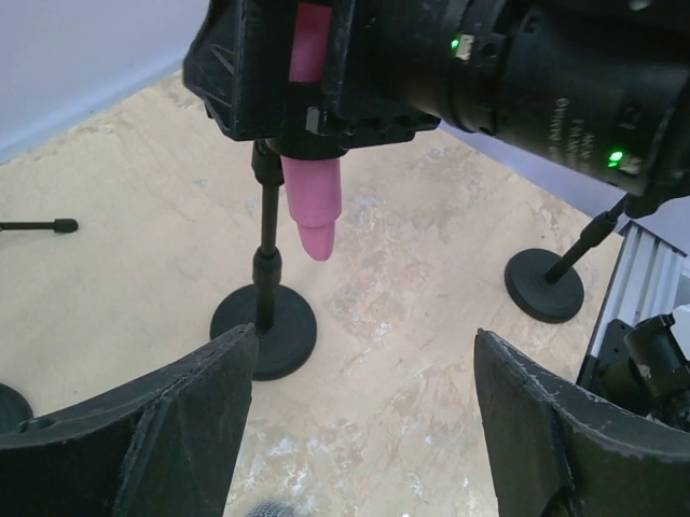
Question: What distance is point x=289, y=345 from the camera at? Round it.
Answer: 49 cm.

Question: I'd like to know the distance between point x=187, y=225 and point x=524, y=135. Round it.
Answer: 49 cm.

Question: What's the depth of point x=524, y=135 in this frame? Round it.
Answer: 14 cm.

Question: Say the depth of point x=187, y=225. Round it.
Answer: 57 cm.

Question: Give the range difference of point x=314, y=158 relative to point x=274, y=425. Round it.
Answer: -22 cm.

